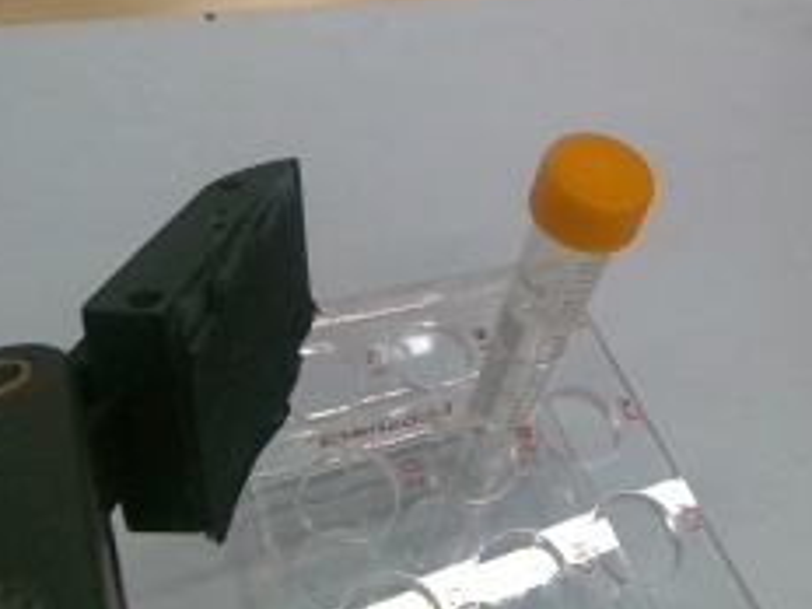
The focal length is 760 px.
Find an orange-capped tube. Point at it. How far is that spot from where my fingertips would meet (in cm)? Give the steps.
Where the fingertips would meet: at (559, 209), depth ≈ 11.2 cm
Orange-capped tube: at (593, 176), depth ≈ 13.3 cm
Ahead = object depth − fingertip depth = 13.3 − 11.2 = 2.1 cm
Right of the fingertips ≈ 0.8 cm
Down from the fingertips ≈ -0.5 cm
Distance = √(ahead² + right² + down²) = √(2.1² + 0.8² + (-0.5)²) = 2.3 cm
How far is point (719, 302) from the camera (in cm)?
28.5
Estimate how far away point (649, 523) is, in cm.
14.4
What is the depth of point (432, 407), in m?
0.151
